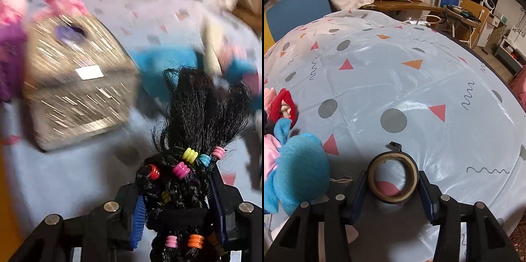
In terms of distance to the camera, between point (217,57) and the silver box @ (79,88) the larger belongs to point (217,57).
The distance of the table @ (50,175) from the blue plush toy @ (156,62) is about nineteen centimetres.
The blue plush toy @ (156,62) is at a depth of twenty-five centimetres.
